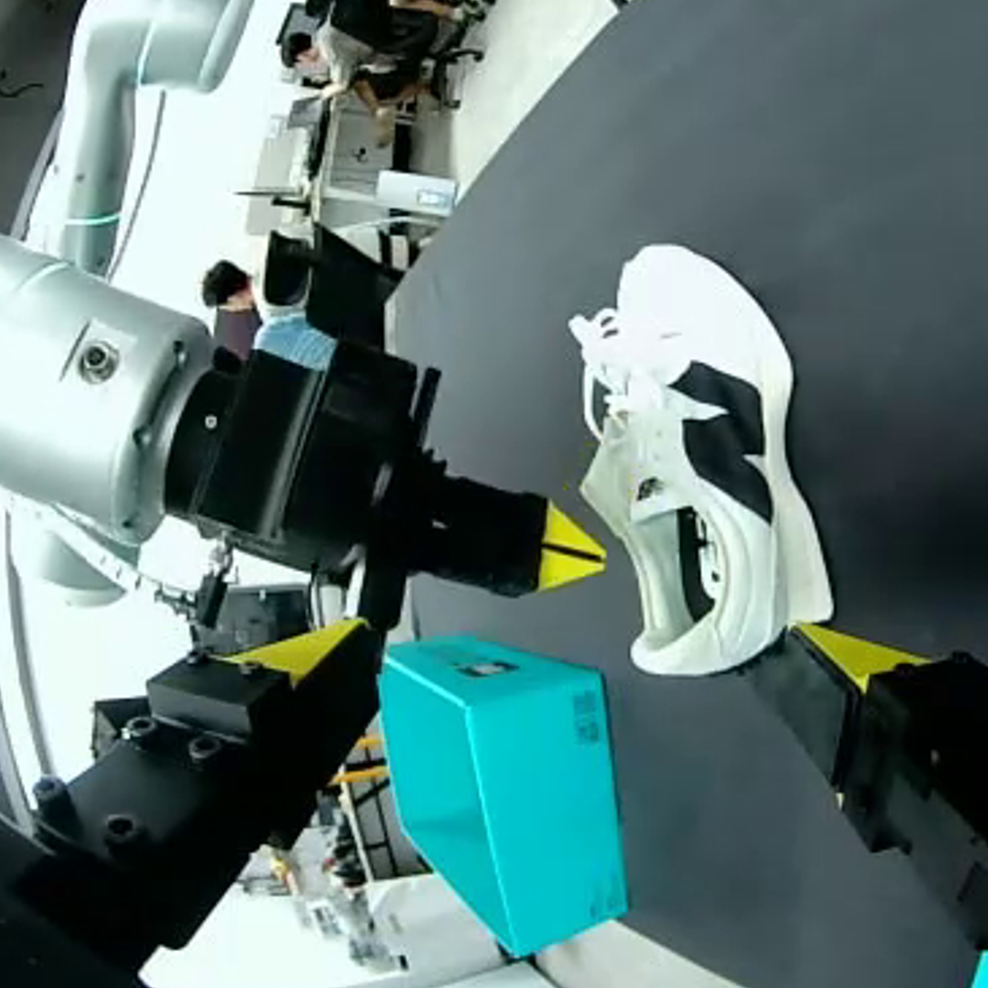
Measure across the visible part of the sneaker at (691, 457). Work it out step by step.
Real span ~ 12.3 cm
Edge pixels: (586, 476), (780, 442)
Apparent span = sqrt((780 - 586)**2 + (476 - 442)**2) = 197 px
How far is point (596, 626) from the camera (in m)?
0.514
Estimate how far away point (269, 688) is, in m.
0.068
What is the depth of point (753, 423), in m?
0.333
